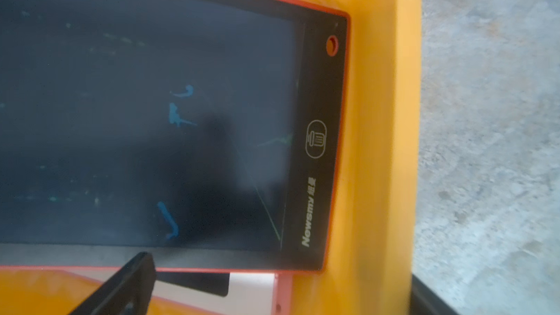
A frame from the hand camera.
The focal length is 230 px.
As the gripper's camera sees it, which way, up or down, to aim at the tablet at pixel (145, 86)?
Up.
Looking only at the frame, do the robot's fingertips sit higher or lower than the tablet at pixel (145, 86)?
Lower.
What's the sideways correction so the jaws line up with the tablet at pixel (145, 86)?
Left 60 mm.
